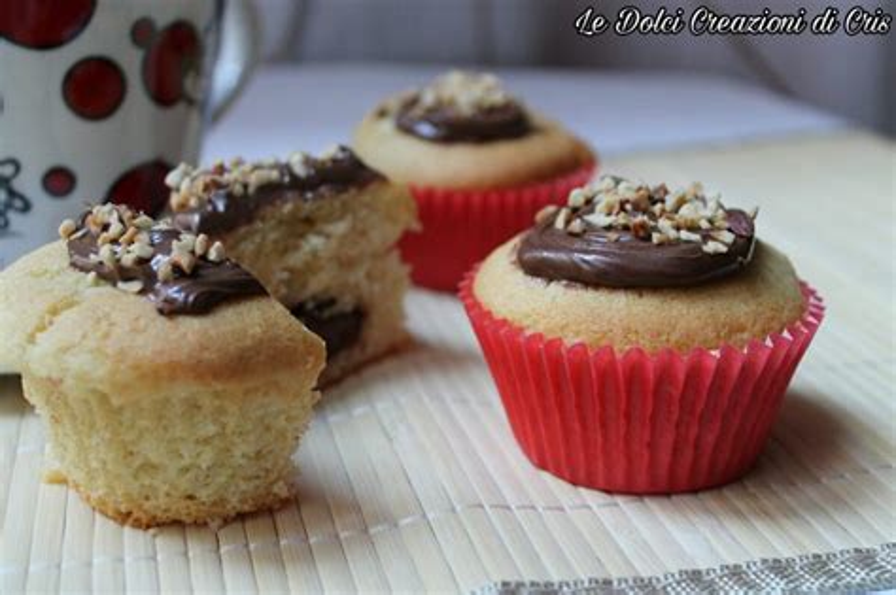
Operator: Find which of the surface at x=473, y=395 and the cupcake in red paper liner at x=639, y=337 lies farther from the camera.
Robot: The surface at x=473, y=395.
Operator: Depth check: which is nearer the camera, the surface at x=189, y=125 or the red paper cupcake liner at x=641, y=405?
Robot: The red paper cupcake liner at x=641, y=405.
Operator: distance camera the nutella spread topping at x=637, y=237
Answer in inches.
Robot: 14.3 in.
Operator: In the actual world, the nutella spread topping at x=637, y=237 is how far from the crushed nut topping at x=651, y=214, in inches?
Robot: 0.4 in.
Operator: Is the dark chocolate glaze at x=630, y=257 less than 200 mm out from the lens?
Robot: No.
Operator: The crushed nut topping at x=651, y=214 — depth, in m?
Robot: 0.372 m.
